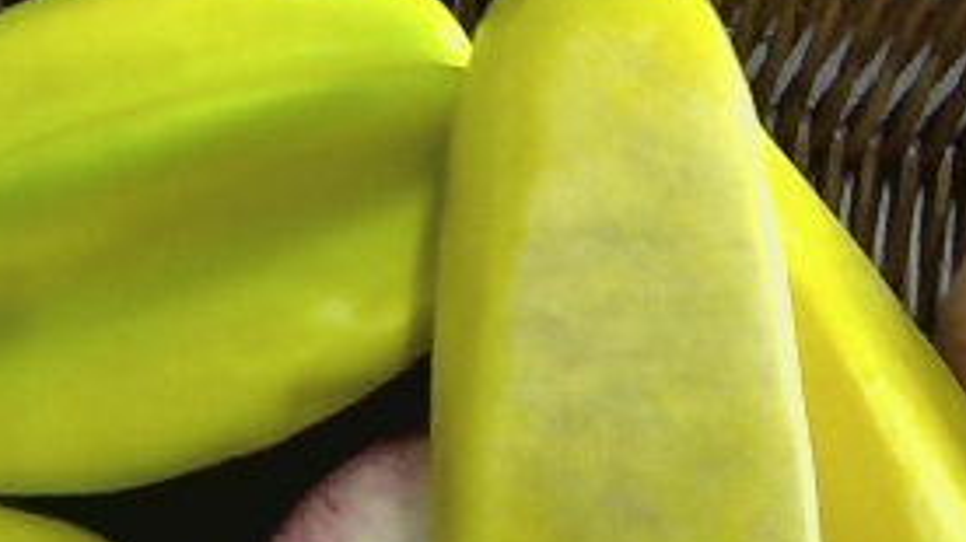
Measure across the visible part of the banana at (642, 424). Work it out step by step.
Physical span ≈ 3.8 cm
Opposite edges: (432, 424), (803, 424)
Span in the image = 803 − 432 = 371 px
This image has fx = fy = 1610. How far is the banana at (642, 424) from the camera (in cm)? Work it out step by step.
Distance = focal length × physical span / span in the image = 1610 × 3.8 / 371 = 16.5 cm
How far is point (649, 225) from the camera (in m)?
0.172
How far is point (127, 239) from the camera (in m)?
0.207
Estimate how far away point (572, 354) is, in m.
0.167
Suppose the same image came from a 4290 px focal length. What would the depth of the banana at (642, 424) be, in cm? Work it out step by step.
Distance = focal length × physical span / span in the image = 4290 × 3.8 / 371 = 43.9 cm
